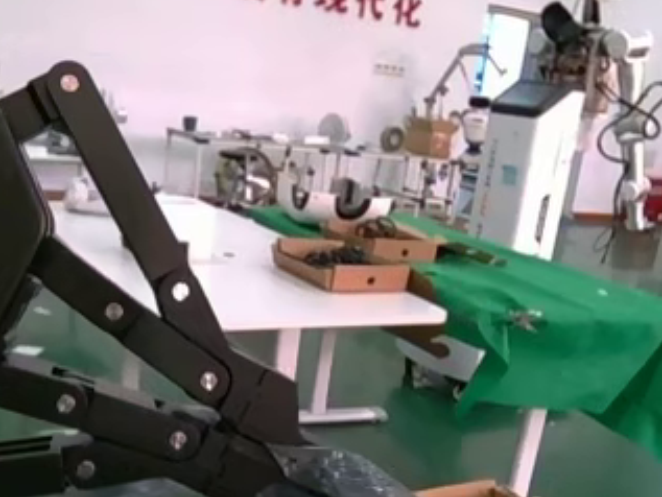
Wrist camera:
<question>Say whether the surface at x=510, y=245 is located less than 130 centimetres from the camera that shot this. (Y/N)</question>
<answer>N</answer>
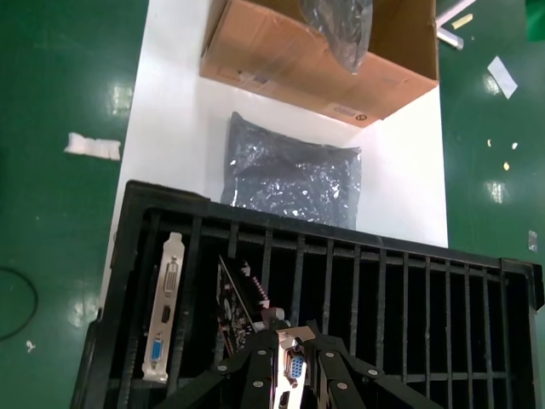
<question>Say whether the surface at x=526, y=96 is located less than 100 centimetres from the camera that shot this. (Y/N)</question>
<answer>N</answer>
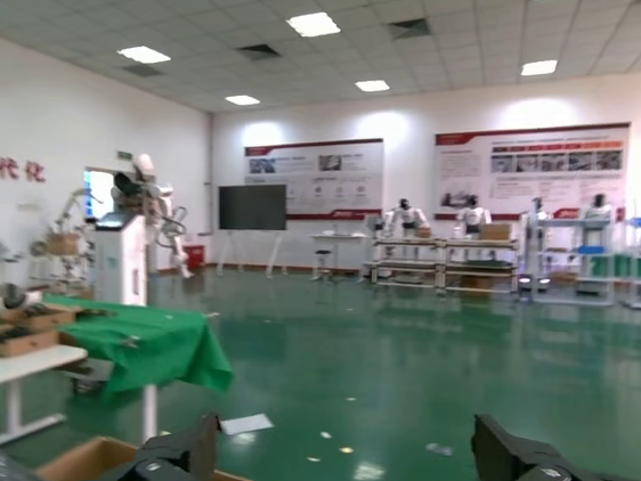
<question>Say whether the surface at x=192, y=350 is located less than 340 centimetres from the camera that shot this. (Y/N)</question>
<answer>Y</answer>
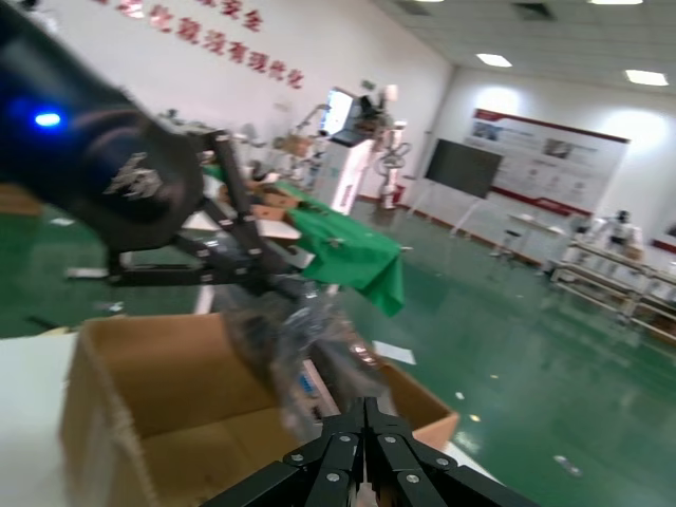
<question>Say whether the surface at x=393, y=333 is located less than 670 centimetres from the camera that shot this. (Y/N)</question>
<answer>Y</answer>
